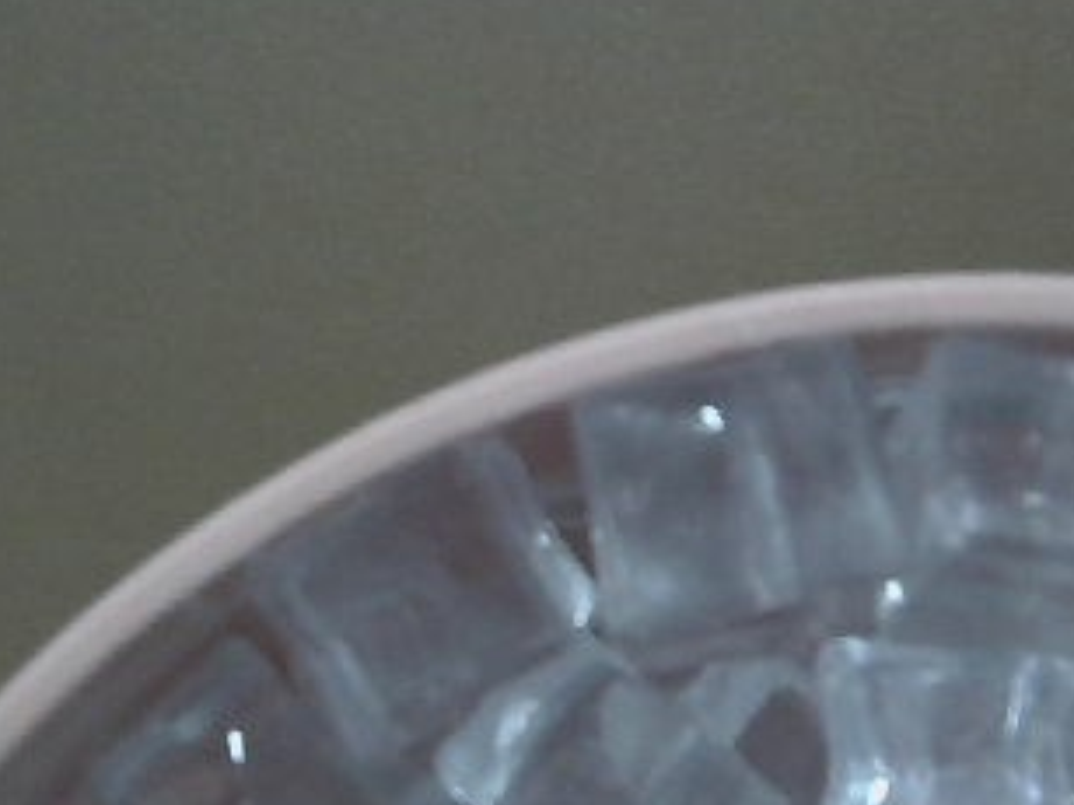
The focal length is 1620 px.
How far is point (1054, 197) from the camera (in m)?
0.213
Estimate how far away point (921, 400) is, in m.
0.128
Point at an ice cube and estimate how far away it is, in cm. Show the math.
Pixel: (425, 589)
Opposite edges: (303, 670), (548, 526)
Apparent size = sqrt((548 - 303)^2 + (670 - 526)^2) = 284 px
Real size ≈ 2.6 cm
Distance from the camera = focal length * real size / apparent size = 1620 * 2.6 / 284 = 14.8 cm
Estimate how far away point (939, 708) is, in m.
0.147
